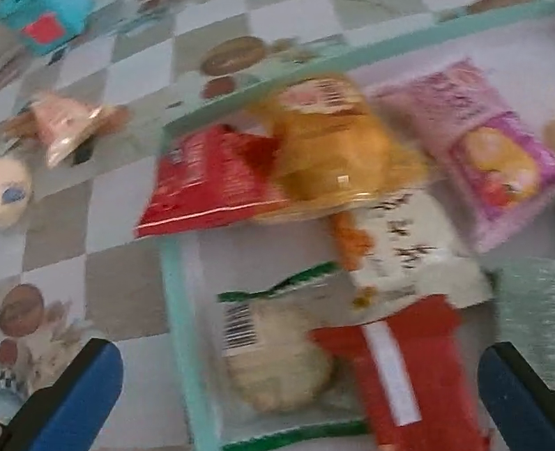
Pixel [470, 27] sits 9.0 inches from the camera.
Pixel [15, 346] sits 9.9 inches from the camera.
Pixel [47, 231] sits 11.2 inches from the camera.
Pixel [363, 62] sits 9.4 inches from the camera.
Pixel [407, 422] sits 5.7 inches from the camera.
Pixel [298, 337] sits 7.1 inches from the camera.
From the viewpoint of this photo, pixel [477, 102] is 7.3 inches away.
